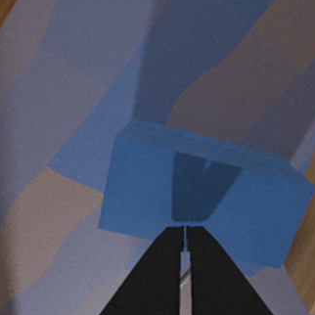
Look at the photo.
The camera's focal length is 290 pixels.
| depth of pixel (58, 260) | 243 millimeters |
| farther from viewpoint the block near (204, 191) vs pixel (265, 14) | Pixel (265, 14) |
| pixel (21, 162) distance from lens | 221 millimeters |
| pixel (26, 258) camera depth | 245 millimeters |
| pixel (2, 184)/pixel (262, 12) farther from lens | Pixel (2, 184) |
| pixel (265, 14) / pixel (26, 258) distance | 253 millimeters |
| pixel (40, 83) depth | 204 millimeters |
